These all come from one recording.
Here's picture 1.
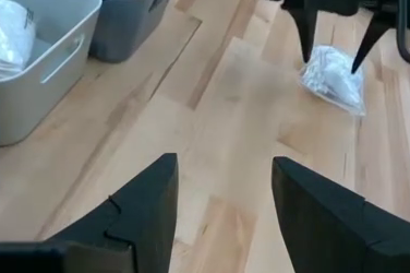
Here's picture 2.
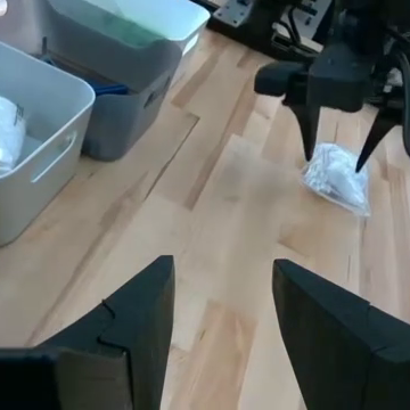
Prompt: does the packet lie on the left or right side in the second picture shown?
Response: Right.

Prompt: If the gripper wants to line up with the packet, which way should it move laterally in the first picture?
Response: Right.

